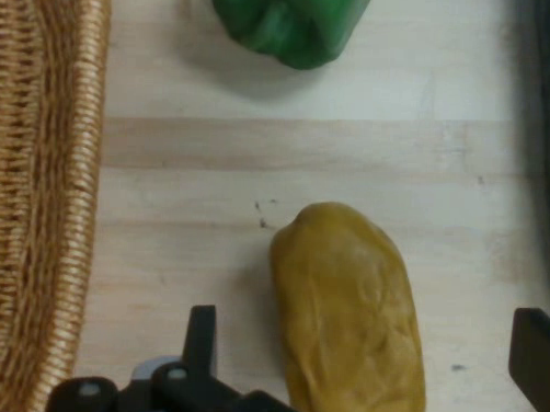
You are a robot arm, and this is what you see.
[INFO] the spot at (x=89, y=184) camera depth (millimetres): 215
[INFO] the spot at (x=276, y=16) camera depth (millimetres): 276
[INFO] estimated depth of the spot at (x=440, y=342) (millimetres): 275
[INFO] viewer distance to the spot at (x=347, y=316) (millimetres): 224
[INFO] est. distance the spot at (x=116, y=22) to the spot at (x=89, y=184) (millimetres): 122
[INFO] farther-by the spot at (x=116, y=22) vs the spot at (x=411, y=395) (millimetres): 86
